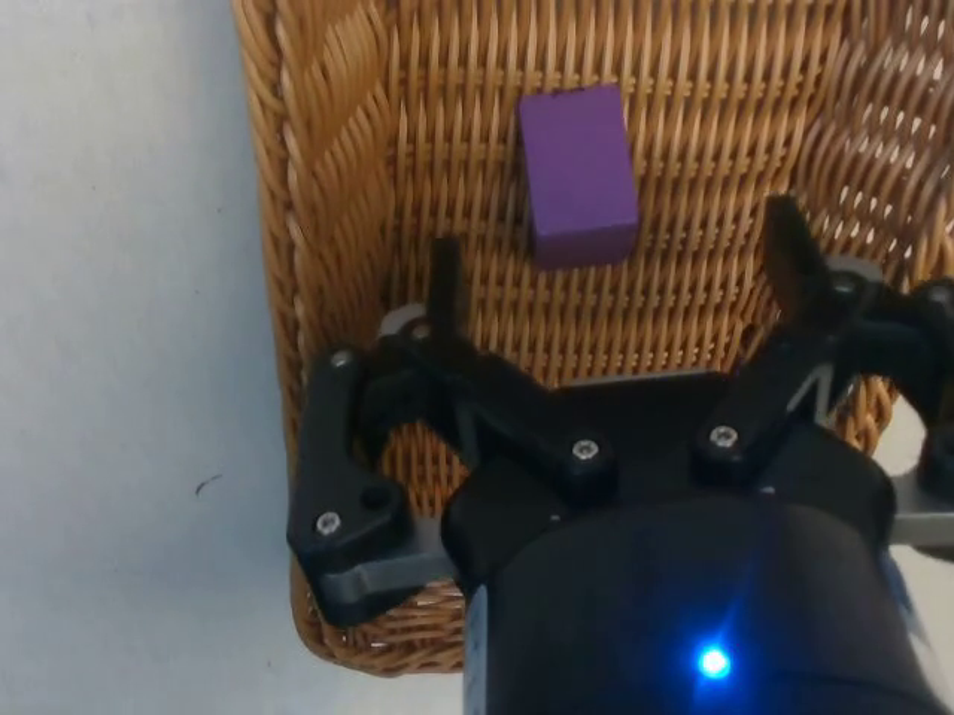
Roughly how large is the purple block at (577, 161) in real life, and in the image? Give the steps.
Physical size ≈ 5.2 cm
Endpoints: (570, 91), (589, 265)
Apparent size = √((589 - 570)² + (265 - 91)²) = 175 px
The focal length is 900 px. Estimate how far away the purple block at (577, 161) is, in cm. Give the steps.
Depth = focal length × physical size / apparent size = 900 × 5.2 / 175 = 26.7 cm
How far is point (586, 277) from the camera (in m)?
0.303
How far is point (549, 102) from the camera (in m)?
0.262
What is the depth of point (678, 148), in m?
0.276
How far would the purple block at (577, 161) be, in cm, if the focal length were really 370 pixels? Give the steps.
Depth = focal length × physical size / apparent size = 370 × 5.2 / 175 = 11.0 cm
